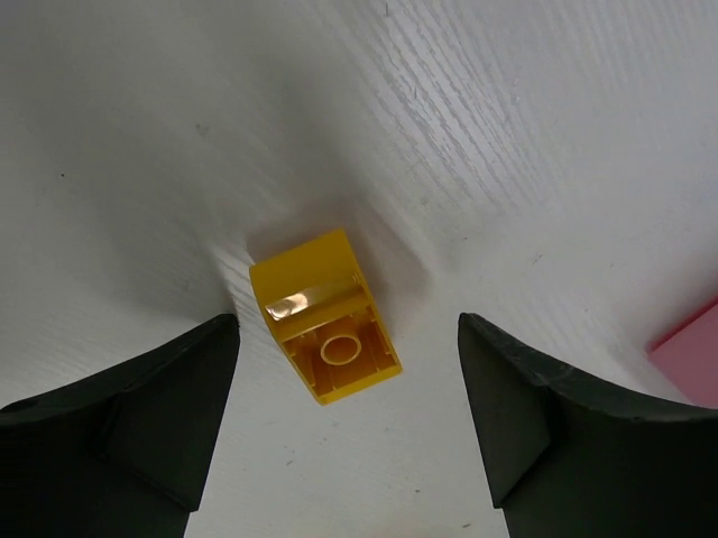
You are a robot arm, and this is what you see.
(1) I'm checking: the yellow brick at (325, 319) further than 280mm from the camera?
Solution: no
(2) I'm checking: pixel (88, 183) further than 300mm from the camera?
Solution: no
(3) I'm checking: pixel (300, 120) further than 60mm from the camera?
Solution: yes
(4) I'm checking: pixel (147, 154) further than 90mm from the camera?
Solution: yes
